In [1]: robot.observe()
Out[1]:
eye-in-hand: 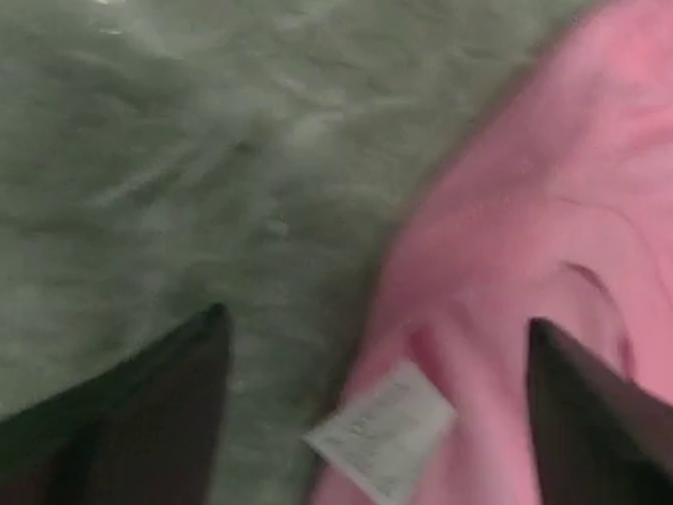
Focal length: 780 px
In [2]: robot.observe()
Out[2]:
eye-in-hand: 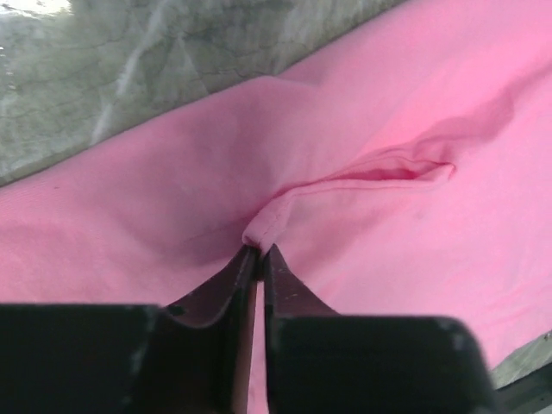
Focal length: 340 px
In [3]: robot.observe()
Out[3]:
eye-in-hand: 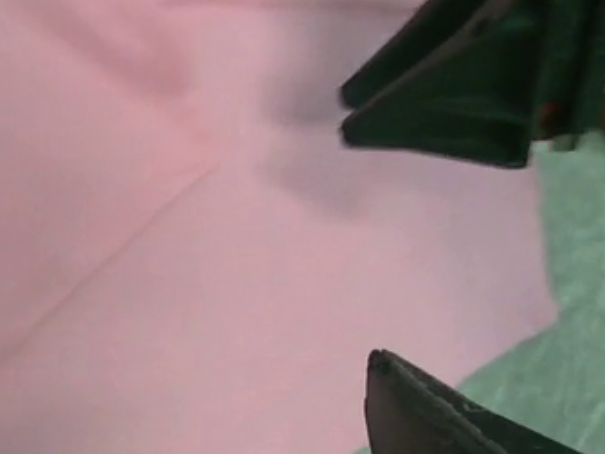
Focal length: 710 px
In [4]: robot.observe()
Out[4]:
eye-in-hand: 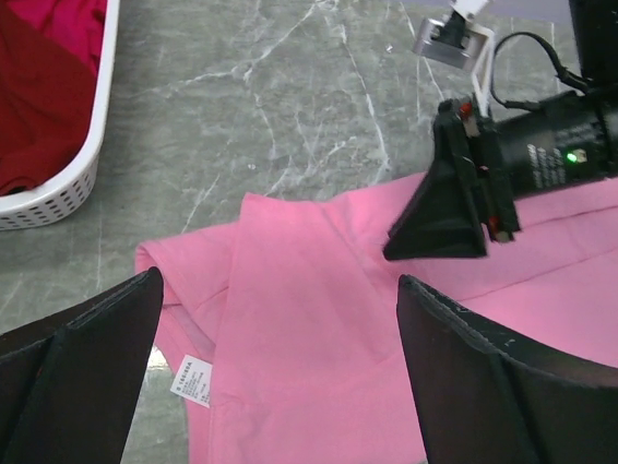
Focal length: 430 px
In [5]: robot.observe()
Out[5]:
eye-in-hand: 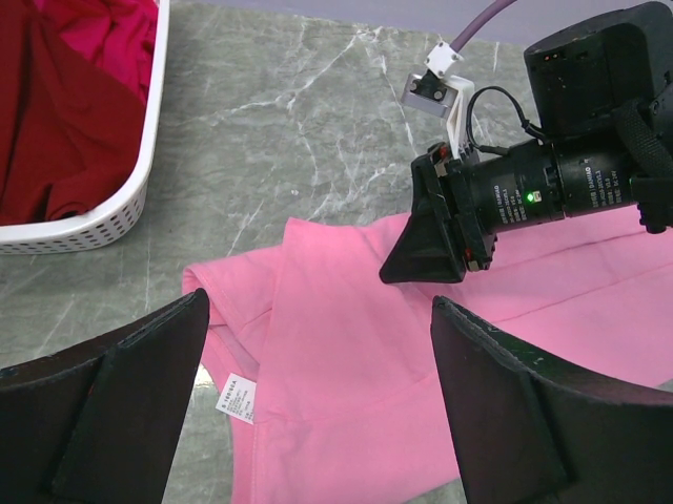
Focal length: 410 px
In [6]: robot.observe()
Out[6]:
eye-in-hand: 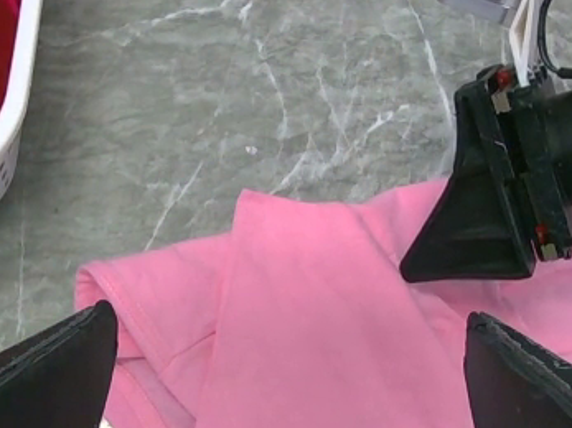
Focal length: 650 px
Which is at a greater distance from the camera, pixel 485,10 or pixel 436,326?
pixel 436,326
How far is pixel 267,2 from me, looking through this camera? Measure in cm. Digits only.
49.2
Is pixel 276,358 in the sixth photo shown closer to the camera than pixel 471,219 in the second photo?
No
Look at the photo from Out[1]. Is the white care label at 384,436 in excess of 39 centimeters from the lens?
No
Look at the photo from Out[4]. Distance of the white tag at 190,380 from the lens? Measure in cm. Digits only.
33.2
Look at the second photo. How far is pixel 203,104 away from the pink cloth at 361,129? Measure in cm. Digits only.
6.6
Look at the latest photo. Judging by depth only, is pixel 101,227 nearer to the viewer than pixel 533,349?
No
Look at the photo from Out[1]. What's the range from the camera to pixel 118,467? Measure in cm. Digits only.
9.8
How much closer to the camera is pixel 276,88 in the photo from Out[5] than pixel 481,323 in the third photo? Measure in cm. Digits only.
9.0
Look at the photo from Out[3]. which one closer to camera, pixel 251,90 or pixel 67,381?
pixel 67,381
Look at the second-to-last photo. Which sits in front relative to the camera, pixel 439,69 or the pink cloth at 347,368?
pixel 439,69
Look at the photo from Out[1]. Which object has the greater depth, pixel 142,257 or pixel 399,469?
pixel 399,469
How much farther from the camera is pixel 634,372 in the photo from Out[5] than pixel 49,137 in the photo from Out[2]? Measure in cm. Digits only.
30.5
